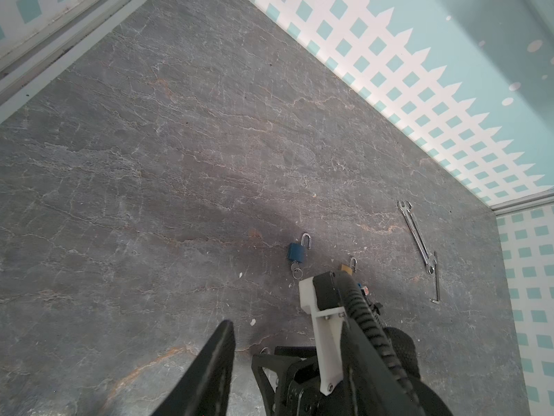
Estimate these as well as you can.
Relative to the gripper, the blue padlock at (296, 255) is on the right.
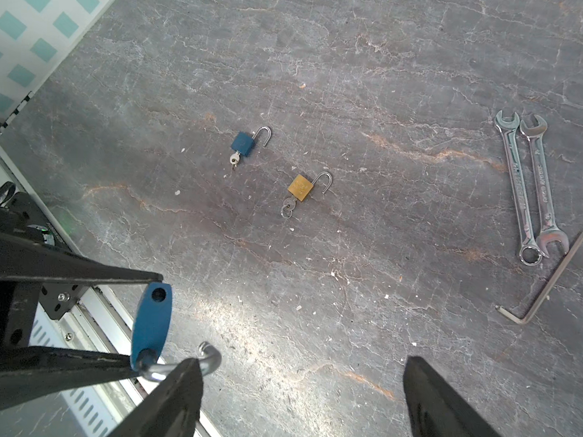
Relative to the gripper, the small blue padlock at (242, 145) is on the left.
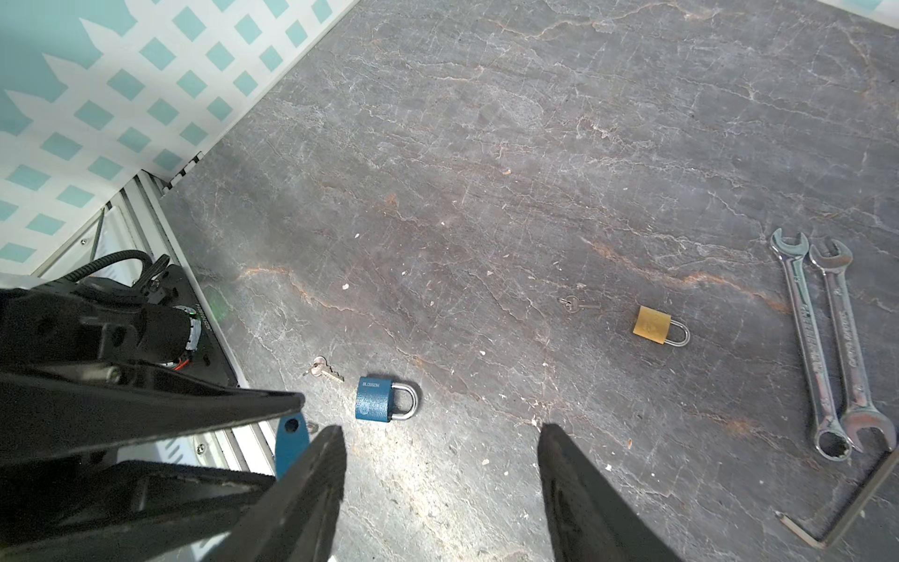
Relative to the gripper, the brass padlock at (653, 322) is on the right.
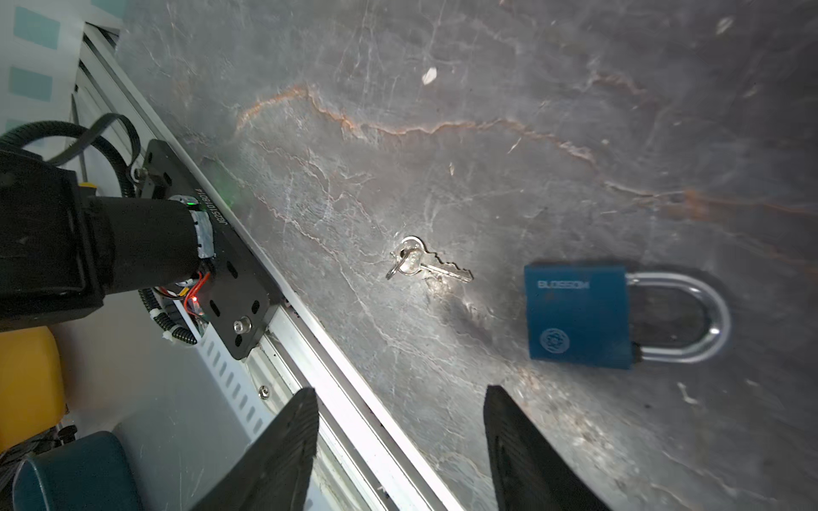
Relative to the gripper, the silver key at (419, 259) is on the right.
